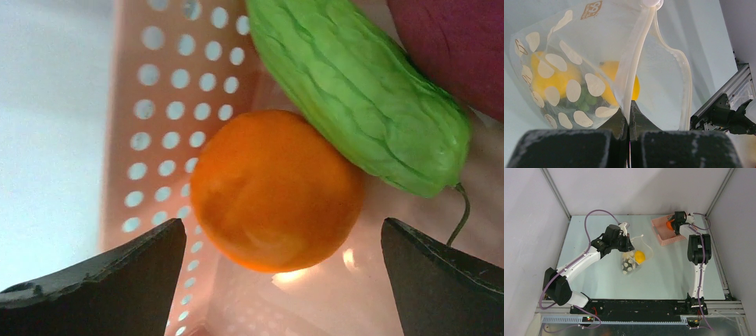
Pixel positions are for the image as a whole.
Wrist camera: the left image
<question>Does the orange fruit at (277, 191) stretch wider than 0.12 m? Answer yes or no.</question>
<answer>No.</answer>
